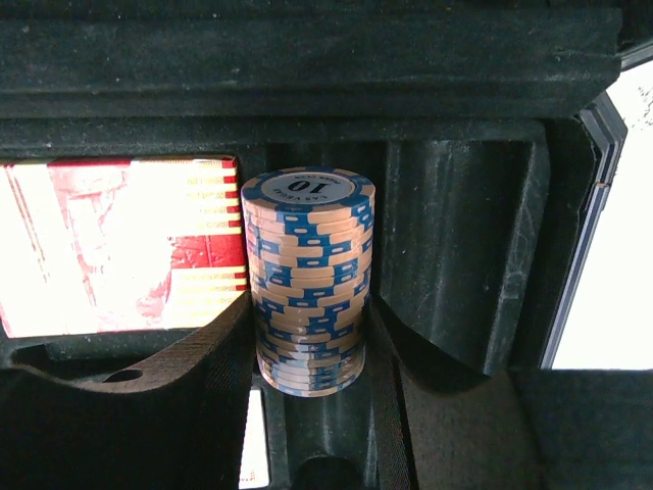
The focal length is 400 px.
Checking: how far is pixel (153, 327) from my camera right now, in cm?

Around 15.3 cm.

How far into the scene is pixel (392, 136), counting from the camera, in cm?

Estimated at 11.8 cm.

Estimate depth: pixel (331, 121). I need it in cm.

About 11.3 cm.

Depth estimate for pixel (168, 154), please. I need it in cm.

Maybe 12.9 cm.

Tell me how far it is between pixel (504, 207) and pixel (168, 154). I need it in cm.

That's roughly 11.8 cm.

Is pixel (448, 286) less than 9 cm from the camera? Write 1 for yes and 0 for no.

0

